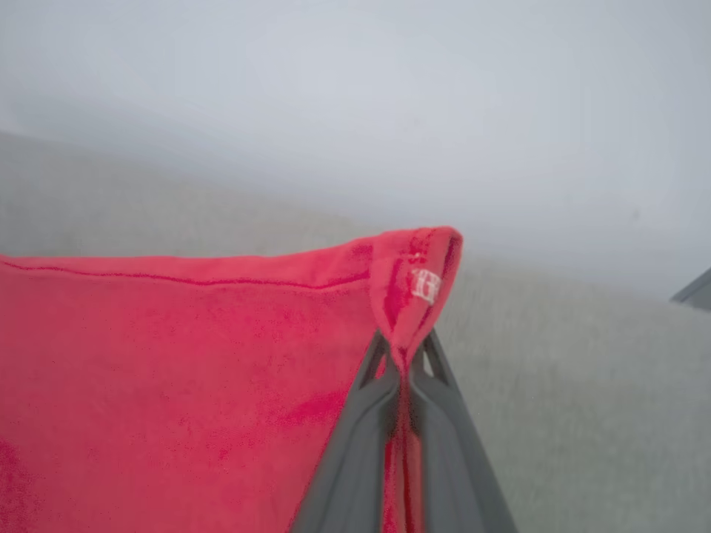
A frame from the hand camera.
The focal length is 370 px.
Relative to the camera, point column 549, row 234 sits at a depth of 15 inches.
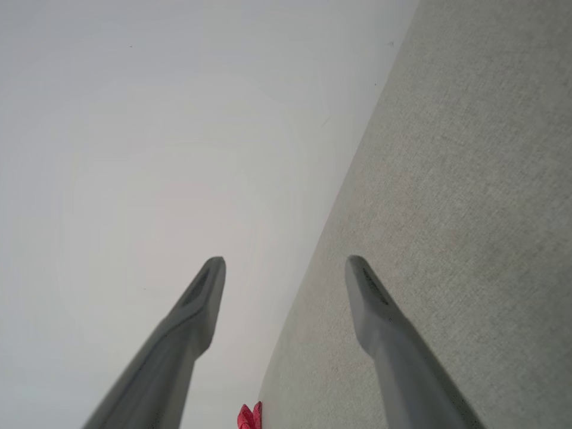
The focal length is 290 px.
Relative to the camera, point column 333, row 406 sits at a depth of 13 inches.
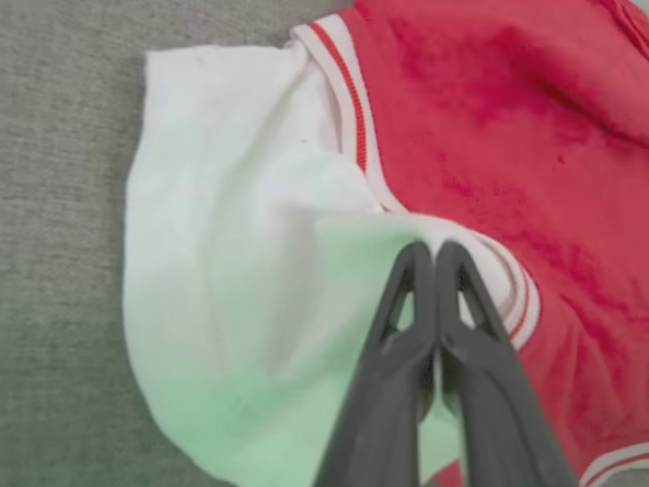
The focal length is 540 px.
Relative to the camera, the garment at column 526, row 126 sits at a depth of 9 inches.
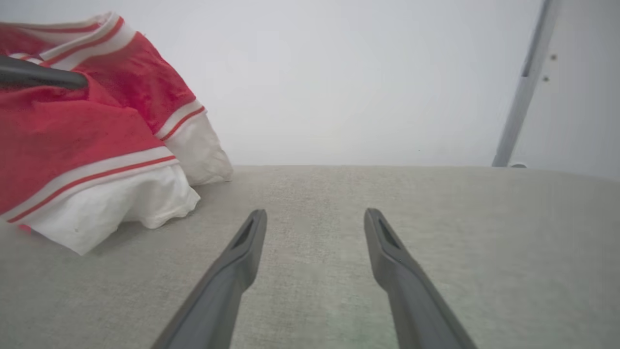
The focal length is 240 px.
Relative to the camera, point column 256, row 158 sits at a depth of 22 inches.
